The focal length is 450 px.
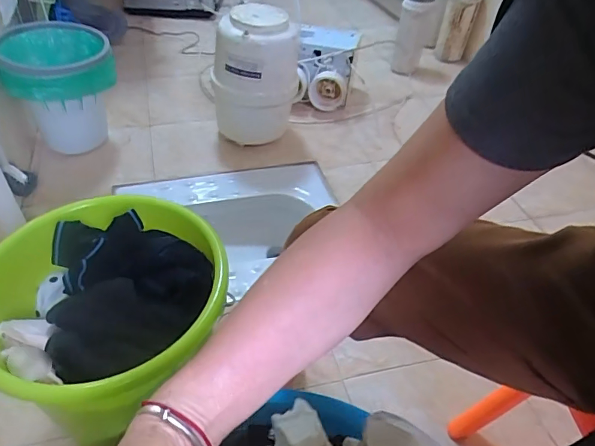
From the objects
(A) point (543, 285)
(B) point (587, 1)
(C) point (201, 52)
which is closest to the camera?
(B) point (587, 1)

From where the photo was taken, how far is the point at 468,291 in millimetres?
411

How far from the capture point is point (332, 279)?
1.059ft

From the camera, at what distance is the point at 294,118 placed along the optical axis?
1405 mm

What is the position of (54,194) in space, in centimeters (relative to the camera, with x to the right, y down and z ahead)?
(-62.2, -7.2, 110.1)

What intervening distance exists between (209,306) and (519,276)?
12.92 inches

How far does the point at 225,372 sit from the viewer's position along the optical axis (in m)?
0.291

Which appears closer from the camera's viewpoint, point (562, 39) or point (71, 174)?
point (562, 39)

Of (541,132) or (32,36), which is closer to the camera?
(541,132)

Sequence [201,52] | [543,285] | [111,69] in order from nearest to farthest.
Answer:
[543,285] → [111,69] → [201,52]

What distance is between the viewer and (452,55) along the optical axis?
173.8 centimetres

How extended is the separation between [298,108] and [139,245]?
0.955 m

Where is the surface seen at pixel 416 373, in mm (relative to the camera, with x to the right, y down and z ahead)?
(212, 271, 815)

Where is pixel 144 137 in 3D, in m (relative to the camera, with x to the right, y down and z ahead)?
(-0.450, -0.250, 1.286)

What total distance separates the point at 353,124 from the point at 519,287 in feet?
3.443

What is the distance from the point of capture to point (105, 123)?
3.987 feet

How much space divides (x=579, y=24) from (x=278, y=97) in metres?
1.050

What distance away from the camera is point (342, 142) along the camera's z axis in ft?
4.393

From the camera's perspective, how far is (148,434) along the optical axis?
0.805ft

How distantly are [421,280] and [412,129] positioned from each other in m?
1.111

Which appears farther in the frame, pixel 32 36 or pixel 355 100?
pixel 355 100

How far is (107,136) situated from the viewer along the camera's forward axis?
1.227 m

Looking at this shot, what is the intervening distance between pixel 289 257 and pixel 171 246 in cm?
34.0
